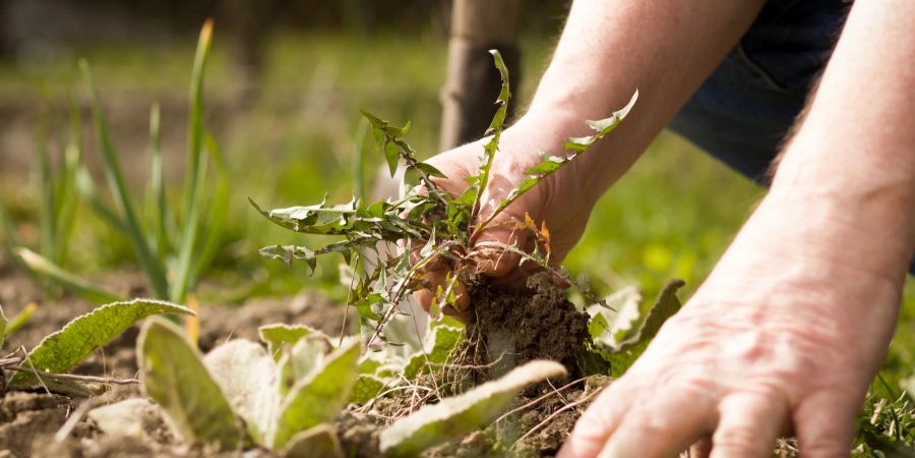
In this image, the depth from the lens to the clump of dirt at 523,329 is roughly 755 mm.
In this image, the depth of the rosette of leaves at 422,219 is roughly 767 mm.
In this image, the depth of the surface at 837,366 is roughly 631 mm.
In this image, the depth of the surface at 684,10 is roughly 894 mm.
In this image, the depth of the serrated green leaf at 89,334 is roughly 765 mm.
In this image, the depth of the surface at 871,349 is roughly 639 mm.
